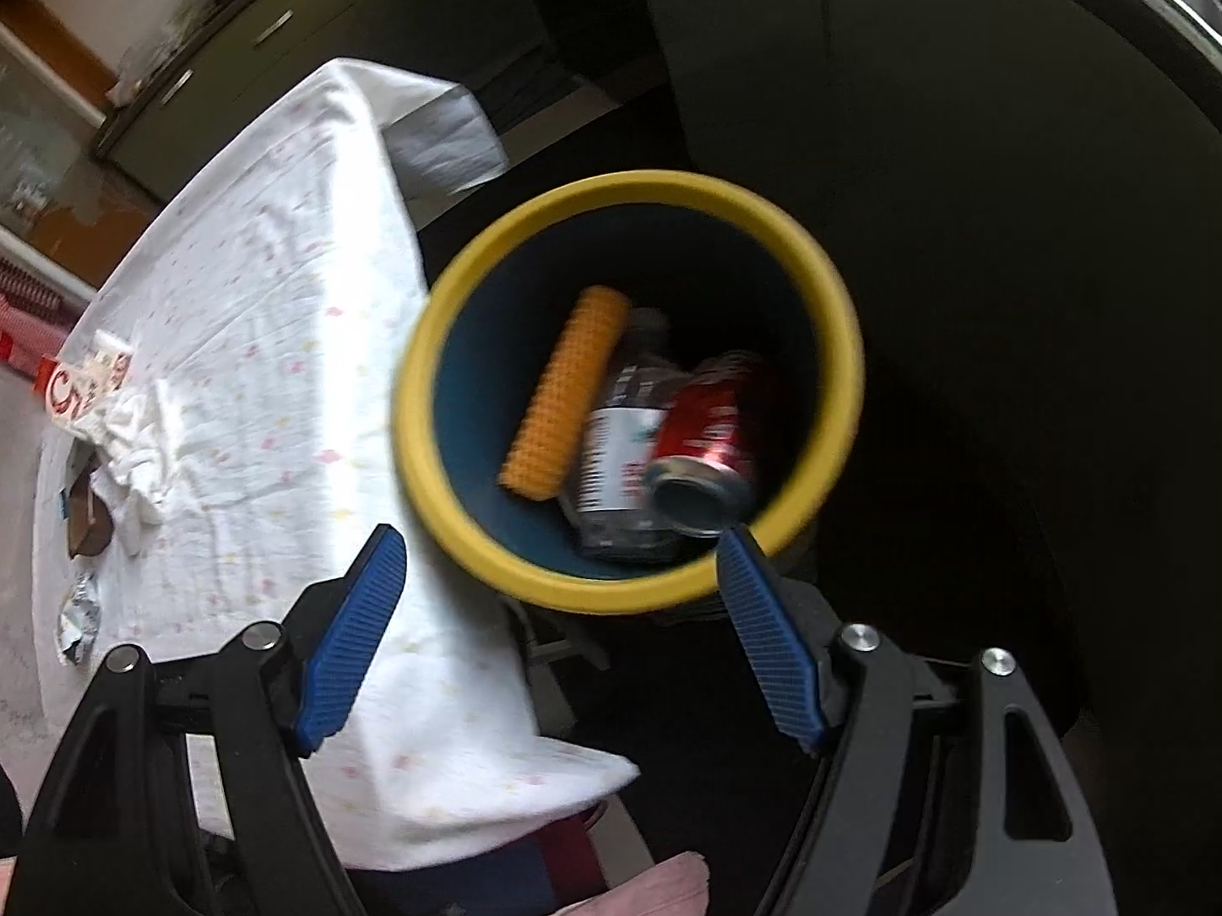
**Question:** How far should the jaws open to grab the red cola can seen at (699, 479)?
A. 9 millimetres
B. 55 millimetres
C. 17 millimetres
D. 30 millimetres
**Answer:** B

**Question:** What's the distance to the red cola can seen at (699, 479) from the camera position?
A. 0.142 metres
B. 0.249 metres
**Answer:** B

